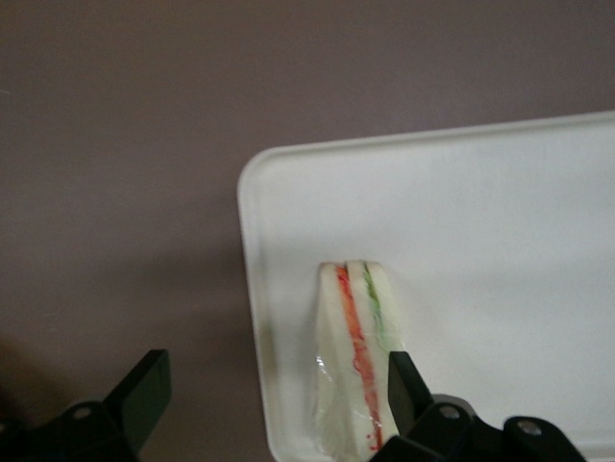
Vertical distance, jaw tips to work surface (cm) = 13.5
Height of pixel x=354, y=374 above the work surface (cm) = 6.7
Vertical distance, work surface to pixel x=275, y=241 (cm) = 0.0
